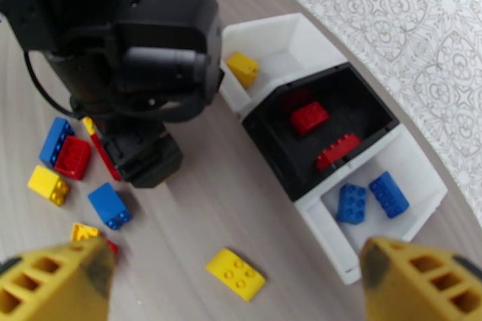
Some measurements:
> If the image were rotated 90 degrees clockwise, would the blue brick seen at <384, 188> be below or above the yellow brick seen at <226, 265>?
below
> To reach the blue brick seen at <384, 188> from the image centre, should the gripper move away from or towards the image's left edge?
away from
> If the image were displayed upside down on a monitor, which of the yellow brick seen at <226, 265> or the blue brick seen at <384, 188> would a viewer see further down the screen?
the blue brick
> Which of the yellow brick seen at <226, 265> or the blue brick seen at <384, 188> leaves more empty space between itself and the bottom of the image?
the blue brick
